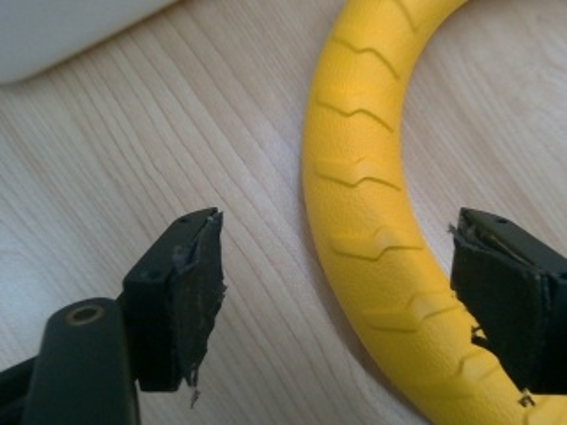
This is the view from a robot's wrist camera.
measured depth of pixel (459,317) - 12.8 cm
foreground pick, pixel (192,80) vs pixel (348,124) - pixel (348,124)
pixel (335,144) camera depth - 14.1 cm
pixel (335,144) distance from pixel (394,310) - 6.2 cm
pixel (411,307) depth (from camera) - 12.7 cm
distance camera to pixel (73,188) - 18.3 cm
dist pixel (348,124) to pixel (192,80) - 9.1 cm
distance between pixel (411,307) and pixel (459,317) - 1.7 cm
